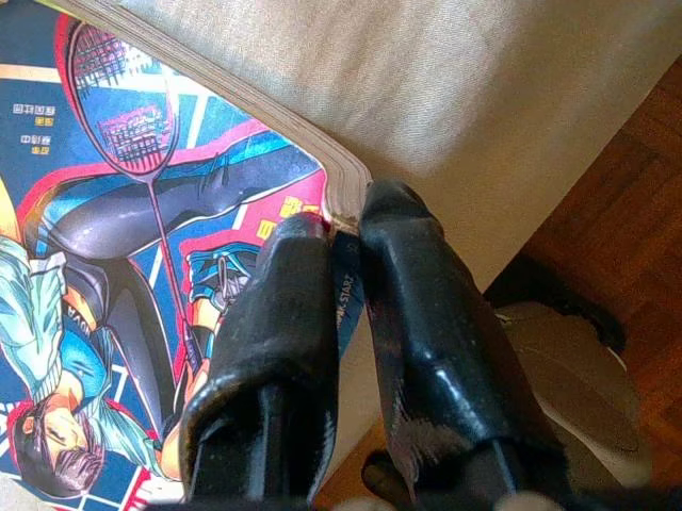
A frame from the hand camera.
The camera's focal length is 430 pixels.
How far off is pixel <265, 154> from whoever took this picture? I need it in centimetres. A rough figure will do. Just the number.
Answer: 13
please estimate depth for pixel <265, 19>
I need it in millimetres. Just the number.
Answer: 141
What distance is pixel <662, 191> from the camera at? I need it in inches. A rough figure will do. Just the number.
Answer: 29
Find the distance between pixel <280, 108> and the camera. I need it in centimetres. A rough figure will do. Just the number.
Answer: 14
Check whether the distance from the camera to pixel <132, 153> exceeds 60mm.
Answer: Yes.
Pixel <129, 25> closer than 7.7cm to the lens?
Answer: No.
